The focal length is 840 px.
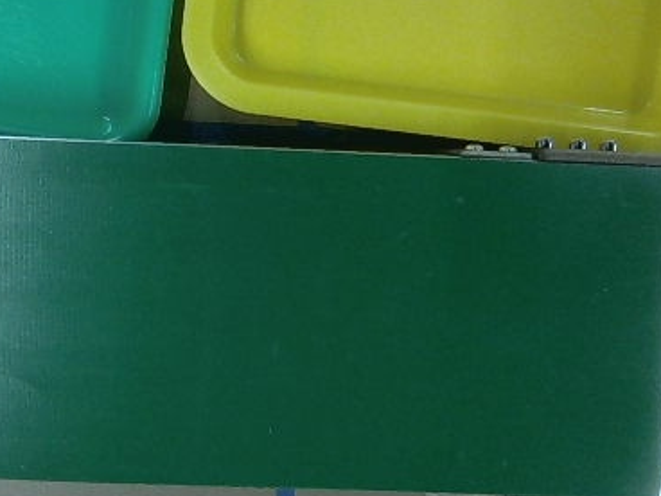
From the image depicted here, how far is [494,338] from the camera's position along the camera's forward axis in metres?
0.373

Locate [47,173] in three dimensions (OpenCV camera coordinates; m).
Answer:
(-0.120, -0.032, 0.344)

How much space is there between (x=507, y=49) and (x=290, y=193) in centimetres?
14.9

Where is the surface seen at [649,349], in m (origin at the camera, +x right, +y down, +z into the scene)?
(0.138, 0.044, 0.381)

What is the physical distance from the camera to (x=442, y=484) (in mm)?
376

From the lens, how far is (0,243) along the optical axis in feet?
1.130

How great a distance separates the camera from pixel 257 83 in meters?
0.392

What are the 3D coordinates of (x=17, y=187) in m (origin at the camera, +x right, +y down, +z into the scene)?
(-0.133, -0.026, 0.343)

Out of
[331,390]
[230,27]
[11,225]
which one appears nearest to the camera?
[11,225]

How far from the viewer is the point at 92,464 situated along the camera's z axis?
14.10 inches

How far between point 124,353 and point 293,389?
2.95 inches

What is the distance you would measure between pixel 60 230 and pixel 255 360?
0.331 ft

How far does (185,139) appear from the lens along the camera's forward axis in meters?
0.418

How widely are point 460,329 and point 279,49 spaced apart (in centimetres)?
16.3

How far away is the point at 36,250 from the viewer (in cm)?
34.7

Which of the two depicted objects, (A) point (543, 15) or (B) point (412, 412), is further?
(A) point (543, 15)

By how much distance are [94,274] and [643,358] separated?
9.50 inches

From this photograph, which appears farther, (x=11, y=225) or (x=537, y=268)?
(x=537, y=268)

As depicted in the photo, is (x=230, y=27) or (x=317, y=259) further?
(x=230, y=27)

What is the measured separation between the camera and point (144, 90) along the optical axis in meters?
0.389

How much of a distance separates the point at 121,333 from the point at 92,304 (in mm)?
18

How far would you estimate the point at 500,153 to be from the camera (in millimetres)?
368

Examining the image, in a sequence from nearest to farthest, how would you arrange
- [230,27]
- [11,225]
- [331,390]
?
[11,225]
[331,390]
[230,27]
